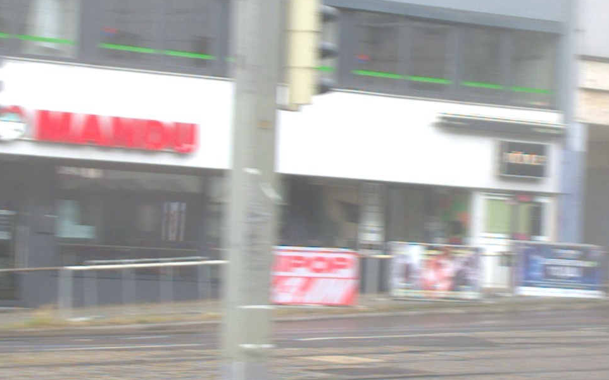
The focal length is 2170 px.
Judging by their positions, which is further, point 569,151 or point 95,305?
point 569,151

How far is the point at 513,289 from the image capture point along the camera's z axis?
36.2m

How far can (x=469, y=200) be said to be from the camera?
4085cm

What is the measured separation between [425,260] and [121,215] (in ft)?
27.6

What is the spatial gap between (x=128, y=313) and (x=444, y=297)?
5562 mm

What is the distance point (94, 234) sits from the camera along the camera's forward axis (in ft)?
122

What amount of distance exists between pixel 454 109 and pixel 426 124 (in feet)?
2.15

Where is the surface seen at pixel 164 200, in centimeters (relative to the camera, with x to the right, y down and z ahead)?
(-243, 17, 3774)

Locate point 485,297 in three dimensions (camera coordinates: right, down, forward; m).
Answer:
(3.00, 1.77, 35.86)

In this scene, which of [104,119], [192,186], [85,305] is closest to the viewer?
[85,305]

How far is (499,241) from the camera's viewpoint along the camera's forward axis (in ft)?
131

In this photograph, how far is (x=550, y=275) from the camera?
36.7 metres

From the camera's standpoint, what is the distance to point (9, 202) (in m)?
44.9

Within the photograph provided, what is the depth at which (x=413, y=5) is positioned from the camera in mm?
38970

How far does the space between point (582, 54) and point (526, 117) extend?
1.96 meters

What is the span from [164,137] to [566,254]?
711cm

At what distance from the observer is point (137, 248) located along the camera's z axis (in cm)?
3744

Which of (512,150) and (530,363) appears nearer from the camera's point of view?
(530,363)

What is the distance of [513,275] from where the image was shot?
3622 centimetres

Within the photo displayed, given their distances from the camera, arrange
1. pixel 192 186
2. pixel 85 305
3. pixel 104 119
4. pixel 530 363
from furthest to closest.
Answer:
pixel 192 186
pixel 104 119
pixel 85 305
pixel 530 363

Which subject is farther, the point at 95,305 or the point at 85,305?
the point at 95,305

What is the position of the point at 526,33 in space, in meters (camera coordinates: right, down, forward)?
(4.12, -2.89, 40.35)

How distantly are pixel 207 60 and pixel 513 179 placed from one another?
648 centimetres
